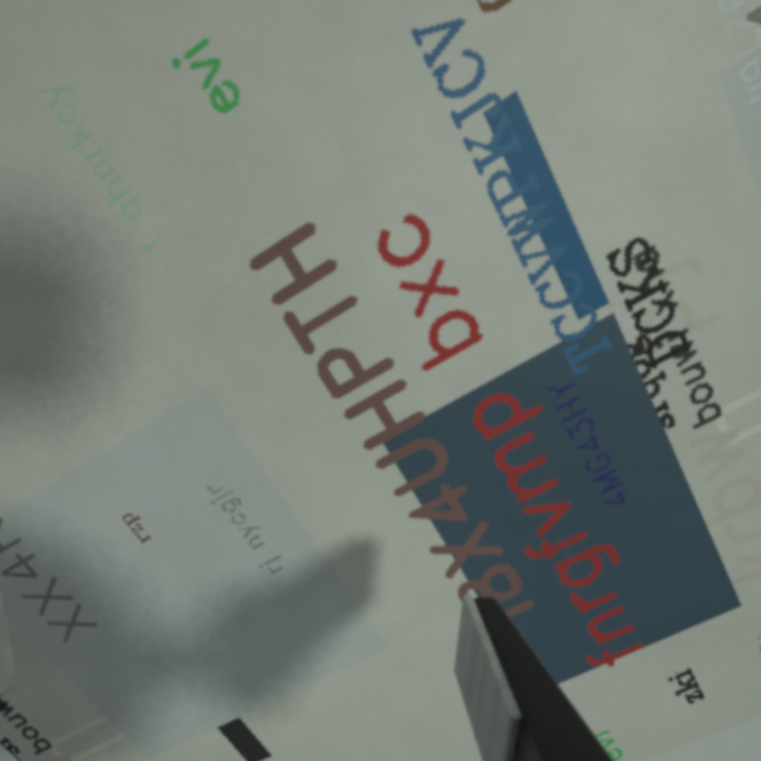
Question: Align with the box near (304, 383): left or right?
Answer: right

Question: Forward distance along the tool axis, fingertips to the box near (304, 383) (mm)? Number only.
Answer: 33

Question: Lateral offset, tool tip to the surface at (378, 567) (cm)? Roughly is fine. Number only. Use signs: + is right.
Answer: 3

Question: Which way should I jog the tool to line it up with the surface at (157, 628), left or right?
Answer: left

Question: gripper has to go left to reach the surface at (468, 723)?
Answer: no

